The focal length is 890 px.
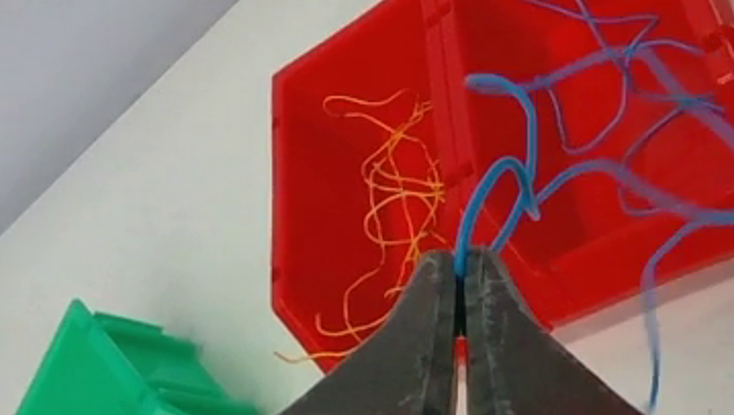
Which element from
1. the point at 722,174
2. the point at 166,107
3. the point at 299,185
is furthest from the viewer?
the point at 166,107

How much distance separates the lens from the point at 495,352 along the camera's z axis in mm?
97

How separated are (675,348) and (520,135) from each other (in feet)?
0.39

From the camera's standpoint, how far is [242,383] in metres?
0.56

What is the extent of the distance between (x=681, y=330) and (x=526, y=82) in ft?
0.47

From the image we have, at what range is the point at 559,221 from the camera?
403mm

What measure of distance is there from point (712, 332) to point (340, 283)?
0.19 m

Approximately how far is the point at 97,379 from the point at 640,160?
0.39 meters

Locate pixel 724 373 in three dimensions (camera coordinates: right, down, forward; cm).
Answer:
(14.2, 6.6, 33.8)

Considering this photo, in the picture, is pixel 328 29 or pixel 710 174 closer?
pixel 710 174

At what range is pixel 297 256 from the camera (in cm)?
44.3

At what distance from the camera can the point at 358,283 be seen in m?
0.46

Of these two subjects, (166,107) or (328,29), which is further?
(166,107)

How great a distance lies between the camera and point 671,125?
38.8 centimetres

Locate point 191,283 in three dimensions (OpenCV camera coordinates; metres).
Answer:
(-0.122, 0.053, 0.645)

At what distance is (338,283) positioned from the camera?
45.4 cm

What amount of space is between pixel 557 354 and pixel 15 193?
0.89 m

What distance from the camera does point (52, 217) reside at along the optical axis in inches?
33.98

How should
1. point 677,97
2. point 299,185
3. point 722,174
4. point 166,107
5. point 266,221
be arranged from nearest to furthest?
point 722,174, point 677,97, point 299,185, point 266,221, point 166,107

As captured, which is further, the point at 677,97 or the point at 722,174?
the point at 677,97

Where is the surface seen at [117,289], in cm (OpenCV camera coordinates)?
(-19.2, 6.3, 72.2)

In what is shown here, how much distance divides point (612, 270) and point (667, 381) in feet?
0.18

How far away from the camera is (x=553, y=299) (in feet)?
1.19
